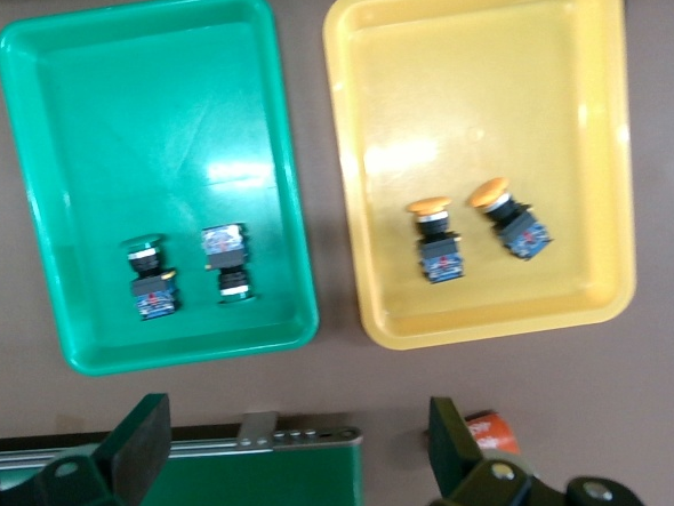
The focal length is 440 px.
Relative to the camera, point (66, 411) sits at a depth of 46 centimetres.
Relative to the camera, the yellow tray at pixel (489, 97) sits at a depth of 43 centimetres.
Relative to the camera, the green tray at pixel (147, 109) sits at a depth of 42 centimetres.
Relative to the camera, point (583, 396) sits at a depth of 47 centimetres.
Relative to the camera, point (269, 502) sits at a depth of 41 centimetres.
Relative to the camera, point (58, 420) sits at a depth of 46 centimetres.
